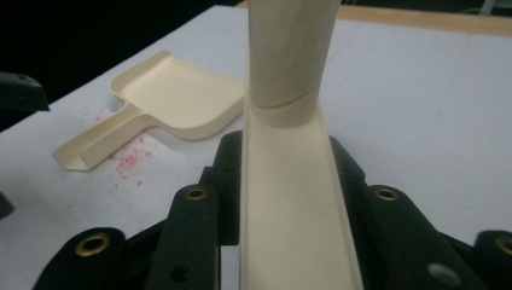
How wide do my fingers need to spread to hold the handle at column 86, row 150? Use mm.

30 mm

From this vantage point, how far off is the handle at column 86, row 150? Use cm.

22.9 cm

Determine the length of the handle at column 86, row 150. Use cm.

8.5 cm

